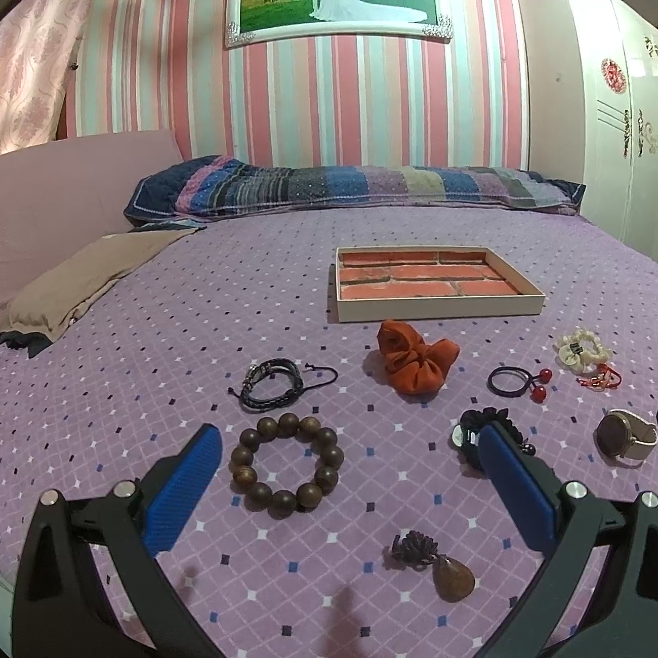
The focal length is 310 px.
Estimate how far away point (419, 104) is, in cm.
146.1
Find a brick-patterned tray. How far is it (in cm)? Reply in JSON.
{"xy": [379, 282], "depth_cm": 54.9}
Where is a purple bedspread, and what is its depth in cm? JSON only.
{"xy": [331, 585], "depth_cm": 16.1}
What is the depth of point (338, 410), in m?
0.29
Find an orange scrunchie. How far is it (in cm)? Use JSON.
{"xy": [416, 366], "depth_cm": 31.0}
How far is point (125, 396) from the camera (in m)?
0.30
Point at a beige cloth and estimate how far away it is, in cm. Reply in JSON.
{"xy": [112, 256], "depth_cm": 73.5}
